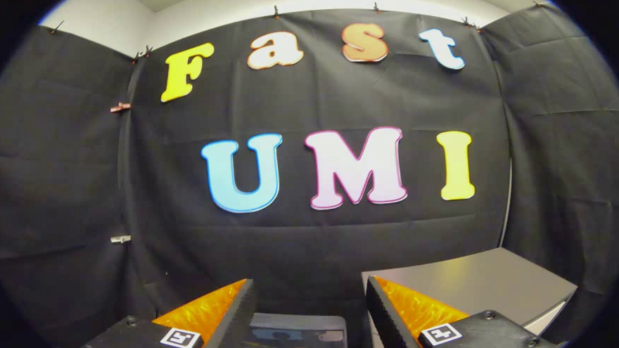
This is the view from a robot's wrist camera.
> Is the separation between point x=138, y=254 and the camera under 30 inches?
Yes
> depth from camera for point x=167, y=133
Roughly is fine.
About 19 inches
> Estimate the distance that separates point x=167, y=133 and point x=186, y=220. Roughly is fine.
About 10 inches
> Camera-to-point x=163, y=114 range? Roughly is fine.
About 19 inches
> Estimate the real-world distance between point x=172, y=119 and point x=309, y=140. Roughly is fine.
About 13 inches
